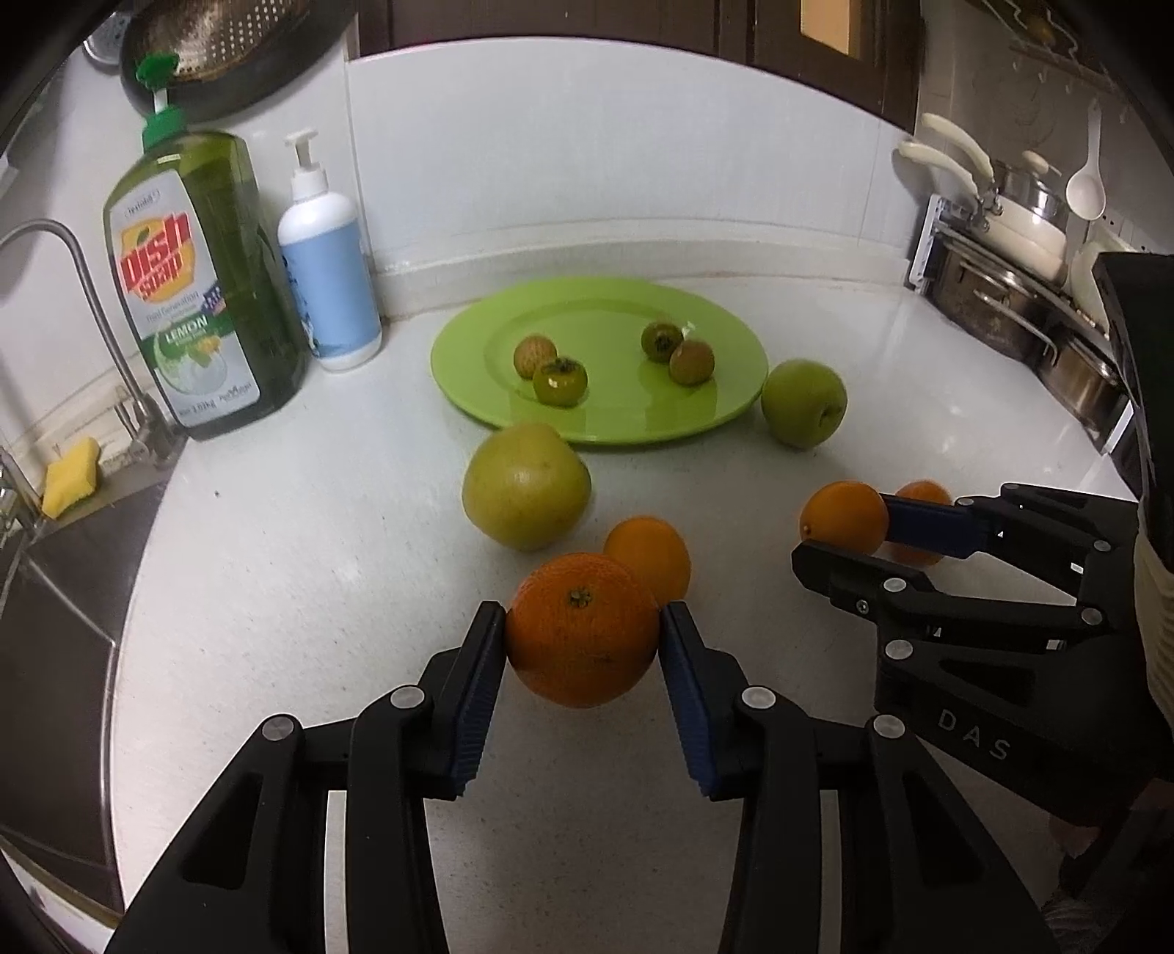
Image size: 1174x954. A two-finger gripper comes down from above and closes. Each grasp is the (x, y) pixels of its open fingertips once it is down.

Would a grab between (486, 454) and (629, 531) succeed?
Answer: Yes

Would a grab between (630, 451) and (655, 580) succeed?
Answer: No

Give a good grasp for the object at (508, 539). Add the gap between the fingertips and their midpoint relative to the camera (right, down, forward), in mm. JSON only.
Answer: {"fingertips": [[442, 520], [613, 498]], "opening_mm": 72, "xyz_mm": [-22, 4, 184]}

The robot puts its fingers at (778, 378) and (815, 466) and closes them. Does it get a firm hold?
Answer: Yes

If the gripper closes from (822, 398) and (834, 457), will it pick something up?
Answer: Yes

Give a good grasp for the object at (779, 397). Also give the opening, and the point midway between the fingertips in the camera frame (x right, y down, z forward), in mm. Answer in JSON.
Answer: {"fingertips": [[755, 385], [842, 450]], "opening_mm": 67, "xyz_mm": [122, -47, 231]}

